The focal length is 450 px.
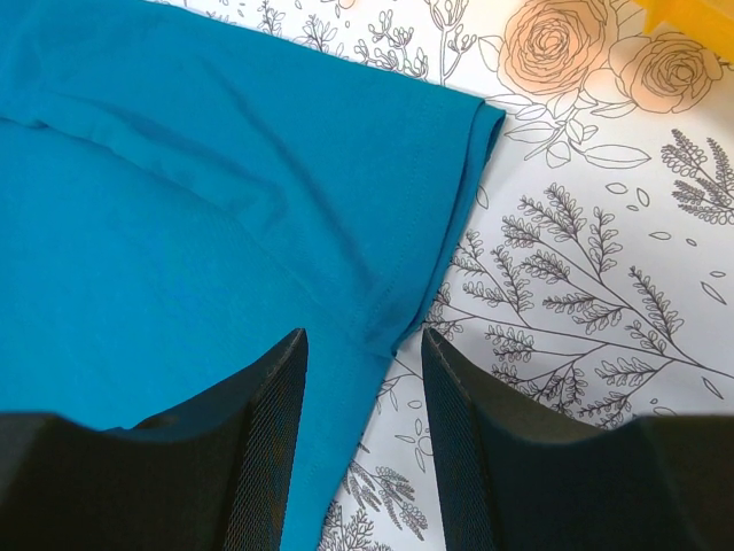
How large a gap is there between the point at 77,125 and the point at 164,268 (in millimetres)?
121

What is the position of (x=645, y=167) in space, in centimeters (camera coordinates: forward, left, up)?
(15.3, -9.5, 3.9)

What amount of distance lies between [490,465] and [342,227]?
0.488 ft

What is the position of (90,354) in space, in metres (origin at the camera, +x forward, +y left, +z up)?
(0.293, 0.182, -0.048)

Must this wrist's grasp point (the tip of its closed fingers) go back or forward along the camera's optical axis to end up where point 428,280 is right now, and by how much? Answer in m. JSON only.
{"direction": "forward", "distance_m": 0.032}

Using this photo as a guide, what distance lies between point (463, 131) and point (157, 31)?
199 mm

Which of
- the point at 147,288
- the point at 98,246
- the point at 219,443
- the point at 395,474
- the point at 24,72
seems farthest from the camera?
the point at 24,72

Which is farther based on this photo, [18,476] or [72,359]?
[72,359]

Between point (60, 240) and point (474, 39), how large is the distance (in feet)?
0.96

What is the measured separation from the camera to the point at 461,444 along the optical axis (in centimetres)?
8.4

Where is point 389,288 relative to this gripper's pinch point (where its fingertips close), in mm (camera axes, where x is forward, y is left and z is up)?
(39, -10, 16)

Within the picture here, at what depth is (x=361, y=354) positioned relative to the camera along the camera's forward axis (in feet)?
0.66

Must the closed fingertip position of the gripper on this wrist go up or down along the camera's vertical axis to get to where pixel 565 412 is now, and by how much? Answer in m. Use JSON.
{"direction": "down", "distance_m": 0.029}

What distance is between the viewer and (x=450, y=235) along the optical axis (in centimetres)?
18.0

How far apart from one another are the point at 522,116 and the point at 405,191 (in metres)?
0.05

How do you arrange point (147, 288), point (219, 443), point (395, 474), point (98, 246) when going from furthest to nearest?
point (98, 246)
point (147, 288)
point (395, 474)
point (219, 443)

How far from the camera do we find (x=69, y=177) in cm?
30.2

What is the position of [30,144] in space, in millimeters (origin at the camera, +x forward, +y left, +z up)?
(324, 245, 99)

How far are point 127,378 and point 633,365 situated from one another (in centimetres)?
27.0

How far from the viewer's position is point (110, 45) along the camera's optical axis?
0.28 m

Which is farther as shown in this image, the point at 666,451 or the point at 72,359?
the point at 72,359

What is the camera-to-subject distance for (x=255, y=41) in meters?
0.23

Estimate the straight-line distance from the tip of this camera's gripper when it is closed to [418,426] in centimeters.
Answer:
6.4

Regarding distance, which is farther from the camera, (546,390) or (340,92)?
(340,92)

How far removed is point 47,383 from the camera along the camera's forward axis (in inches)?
12.45

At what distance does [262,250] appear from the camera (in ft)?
0.74

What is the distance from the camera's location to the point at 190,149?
24.0 cm
